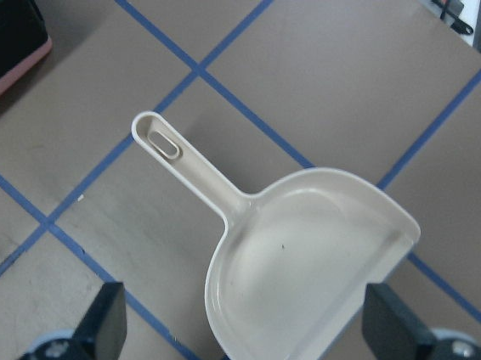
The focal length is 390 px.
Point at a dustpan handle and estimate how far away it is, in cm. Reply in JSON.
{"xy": [155, 135], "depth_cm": 43.8}
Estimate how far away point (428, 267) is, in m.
0.419
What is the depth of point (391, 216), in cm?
40.4
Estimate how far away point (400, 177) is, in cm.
43.5
